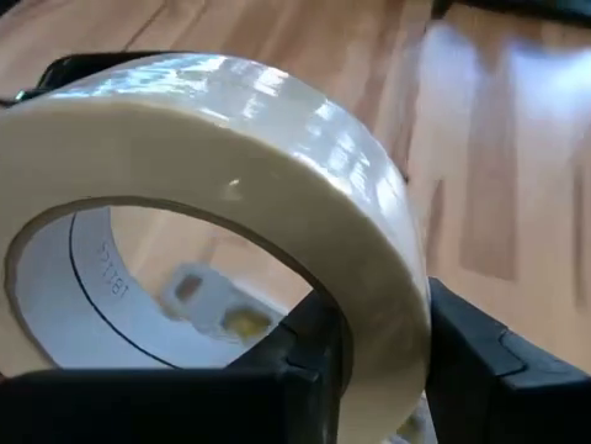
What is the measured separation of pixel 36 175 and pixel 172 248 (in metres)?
0.22

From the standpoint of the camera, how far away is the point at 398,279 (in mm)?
75

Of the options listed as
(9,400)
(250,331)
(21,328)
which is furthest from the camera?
(250,331)

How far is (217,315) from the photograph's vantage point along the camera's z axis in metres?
0.25

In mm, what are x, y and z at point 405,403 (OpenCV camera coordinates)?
(26, 42, 90)

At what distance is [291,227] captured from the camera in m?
0.07

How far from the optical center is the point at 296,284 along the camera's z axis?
277 mm

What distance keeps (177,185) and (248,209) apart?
13mm

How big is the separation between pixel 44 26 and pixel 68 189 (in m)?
0.46

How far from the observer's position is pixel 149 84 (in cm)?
7.3

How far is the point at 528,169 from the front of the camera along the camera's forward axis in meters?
0.33

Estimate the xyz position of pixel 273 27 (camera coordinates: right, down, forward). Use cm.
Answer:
(-2.2, -20.8, 43.2)

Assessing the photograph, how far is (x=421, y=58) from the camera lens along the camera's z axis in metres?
0.41

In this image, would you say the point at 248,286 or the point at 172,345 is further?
the point at 248,286

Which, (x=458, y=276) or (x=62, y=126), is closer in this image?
(x=62, y=126)

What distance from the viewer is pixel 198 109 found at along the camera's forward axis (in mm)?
67

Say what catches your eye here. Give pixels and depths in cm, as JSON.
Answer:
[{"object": "pale tape roll", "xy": [180, 185], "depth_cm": 7.2}]
